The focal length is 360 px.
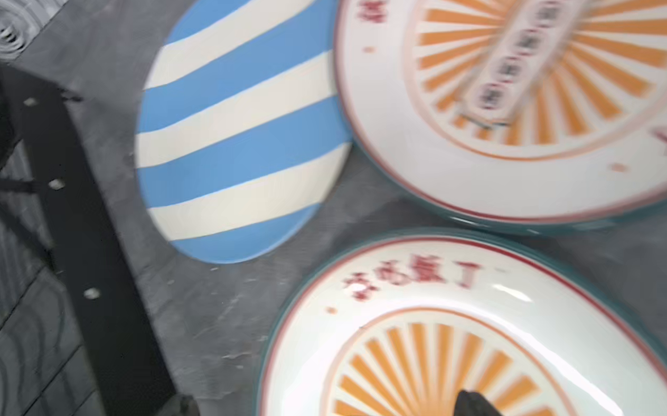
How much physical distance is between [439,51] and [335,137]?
0.073 meters

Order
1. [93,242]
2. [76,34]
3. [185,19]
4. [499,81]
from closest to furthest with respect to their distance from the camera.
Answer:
1. [499,81]
2. [93,242]
3. [185,19]
4. [76,34]

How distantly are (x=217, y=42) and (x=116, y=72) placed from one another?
0.467ft

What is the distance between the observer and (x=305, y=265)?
0.227 m

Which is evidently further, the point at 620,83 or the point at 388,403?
the point at 388,403

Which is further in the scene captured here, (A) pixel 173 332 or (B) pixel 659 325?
(A) pixel 173 332

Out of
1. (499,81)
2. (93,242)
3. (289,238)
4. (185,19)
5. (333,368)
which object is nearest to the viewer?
(499,81)

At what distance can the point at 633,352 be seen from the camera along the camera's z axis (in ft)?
0.482

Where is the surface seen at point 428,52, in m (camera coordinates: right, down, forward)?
(0.053, -0.082, 0.201)

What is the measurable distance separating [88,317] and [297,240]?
138 mm

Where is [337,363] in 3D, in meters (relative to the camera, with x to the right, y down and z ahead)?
(0.002, 0.083, 0.204)

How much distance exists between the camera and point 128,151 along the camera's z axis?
0.323 metres

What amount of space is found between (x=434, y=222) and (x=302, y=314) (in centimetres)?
9.0

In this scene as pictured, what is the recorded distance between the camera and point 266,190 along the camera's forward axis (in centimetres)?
24.0

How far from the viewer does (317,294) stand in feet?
0.664

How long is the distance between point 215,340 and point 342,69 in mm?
192

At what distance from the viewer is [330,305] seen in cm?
20.2

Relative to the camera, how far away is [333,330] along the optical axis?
0.667 ft

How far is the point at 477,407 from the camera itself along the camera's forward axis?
8.6 centimetres

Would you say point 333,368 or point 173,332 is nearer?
point 333,368

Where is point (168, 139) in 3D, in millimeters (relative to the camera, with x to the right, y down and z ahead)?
(-136, -53, 290)

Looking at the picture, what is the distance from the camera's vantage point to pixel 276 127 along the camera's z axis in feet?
0.795

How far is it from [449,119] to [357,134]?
0.050m
